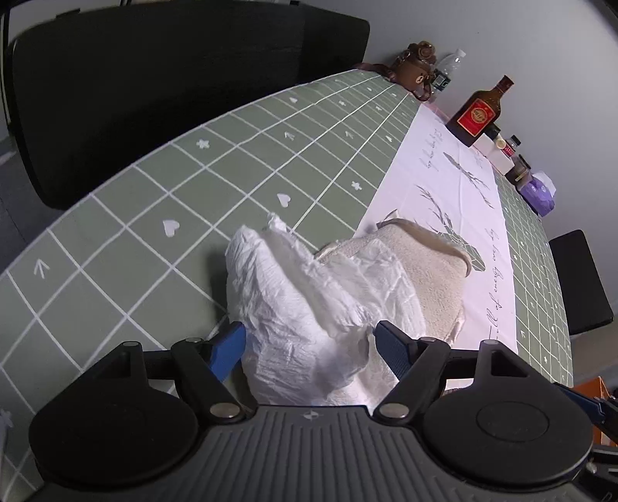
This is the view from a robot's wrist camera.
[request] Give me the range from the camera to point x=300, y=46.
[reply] 369mm.
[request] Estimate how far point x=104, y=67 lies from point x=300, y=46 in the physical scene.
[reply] That's roughly 322mm.
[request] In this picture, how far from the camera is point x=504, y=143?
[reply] Approximately 700mm.
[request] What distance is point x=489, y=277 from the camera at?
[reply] Somewhere near 368mm.
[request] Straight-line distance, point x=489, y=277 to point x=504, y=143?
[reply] Straight line: 615mm.
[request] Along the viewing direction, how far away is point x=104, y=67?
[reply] It's 150mm away.
